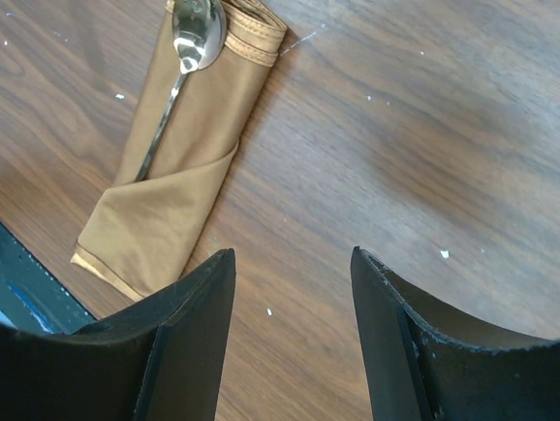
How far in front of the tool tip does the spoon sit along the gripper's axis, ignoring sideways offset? About 15.3 cm.
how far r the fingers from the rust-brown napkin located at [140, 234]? I estimate 22.0 cm.
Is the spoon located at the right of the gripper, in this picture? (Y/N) N
